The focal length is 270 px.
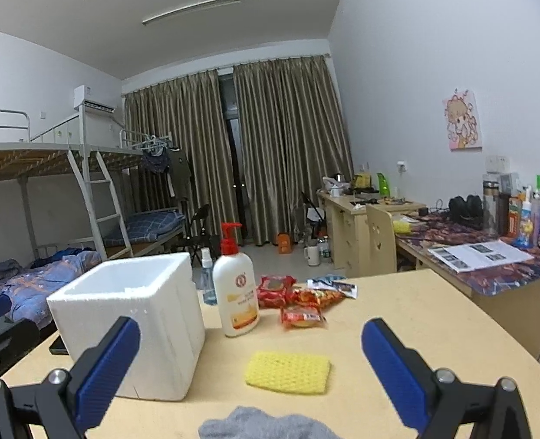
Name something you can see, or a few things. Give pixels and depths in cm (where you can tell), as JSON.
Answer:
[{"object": "yellow knitted cloth", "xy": [287, 372], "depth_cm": 30.4}, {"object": "lotion pump bottle", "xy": [235, 289], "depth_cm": 42.8}, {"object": "small spray bottle", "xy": [206, 276]}, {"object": "cluttered desk", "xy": [492, 281]}, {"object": "white foam box", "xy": [167, 334], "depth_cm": 27.2}]

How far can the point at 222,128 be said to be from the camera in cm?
372.2

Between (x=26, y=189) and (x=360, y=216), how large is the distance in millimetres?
3064

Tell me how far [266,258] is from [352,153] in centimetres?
186.6

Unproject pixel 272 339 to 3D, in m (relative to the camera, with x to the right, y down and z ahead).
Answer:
(0.006, 0.204, 0.421)

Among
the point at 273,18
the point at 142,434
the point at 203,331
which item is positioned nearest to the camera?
the point at 142,434

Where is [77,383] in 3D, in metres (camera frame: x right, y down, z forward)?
(-0.058, 0.049, 0.054)

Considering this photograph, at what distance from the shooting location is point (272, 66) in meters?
3.53

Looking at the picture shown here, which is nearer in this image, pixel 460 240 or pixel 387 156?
pixel 460 240

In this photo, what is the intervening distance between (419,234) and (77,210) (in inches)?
134.19

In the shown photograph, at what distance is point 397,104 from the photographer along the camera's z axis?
1857 mm

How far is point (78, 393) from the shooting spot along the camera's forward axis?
0.05 m

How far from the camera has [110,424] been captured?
0.22 metres

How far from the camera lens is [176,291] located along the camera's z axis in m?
0.33

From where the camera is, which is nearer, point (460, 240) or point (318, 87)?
point (460, 240)

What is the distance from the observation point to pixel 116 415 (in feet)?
0.77

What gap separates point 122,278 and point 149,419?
24.9 cm

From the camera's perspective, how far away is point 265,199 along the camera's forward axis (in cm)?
381.6
